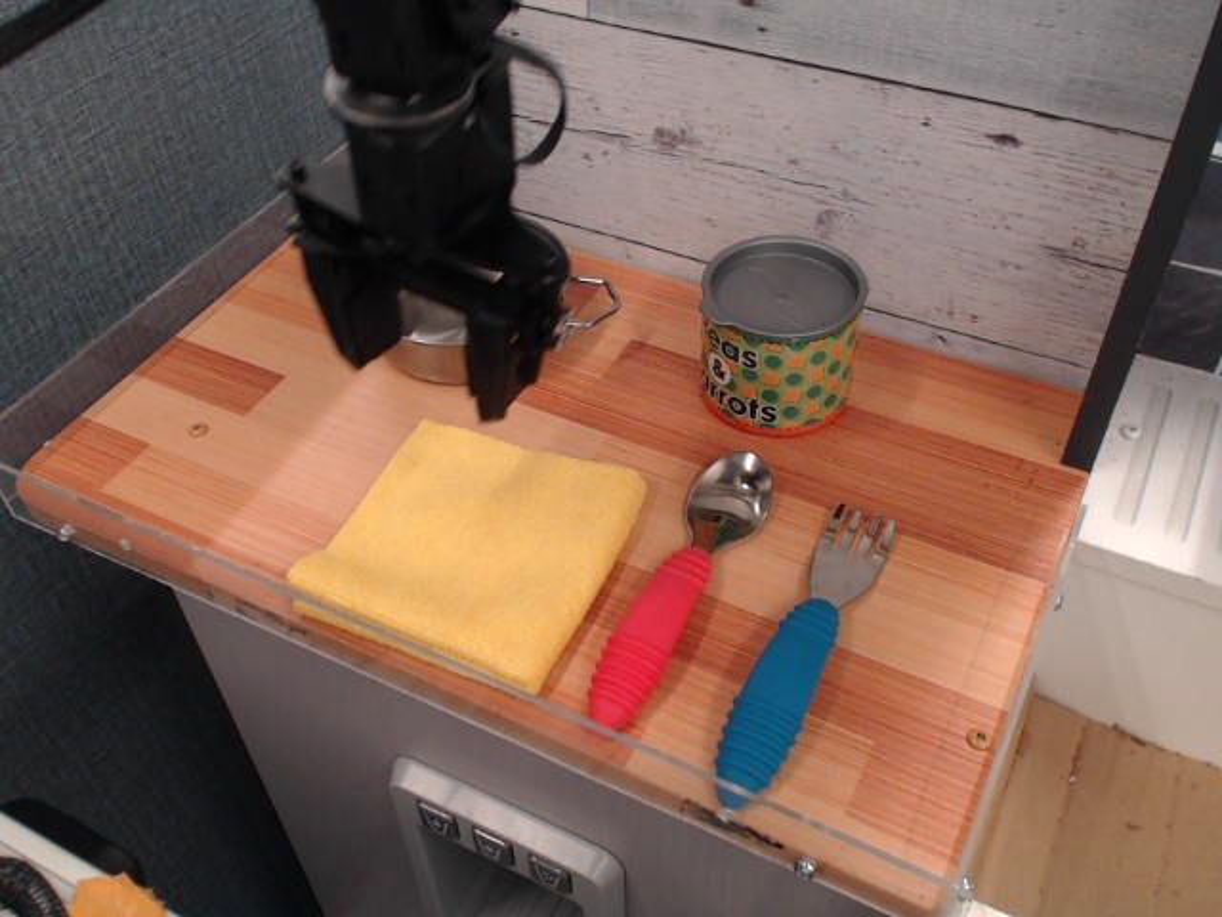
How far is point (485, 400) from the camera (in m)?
0.374
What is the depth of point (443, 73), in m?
0.311
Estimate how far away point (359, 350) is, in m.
0.398
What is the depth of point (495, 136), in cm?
34.7
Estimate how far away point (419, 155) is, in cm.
31.8
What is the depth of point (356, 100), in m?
0.312
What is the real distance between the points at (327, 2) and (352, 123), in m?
0.030
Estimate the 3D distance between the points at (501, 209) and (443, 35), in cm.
6.3
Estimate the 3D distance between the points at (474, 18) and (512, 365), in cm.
10.3
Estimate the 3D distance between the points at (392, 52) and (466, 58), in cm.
2.0
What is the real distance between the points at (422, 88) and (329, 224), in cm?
7.7
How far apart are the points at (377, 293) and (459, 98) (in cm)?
9.8
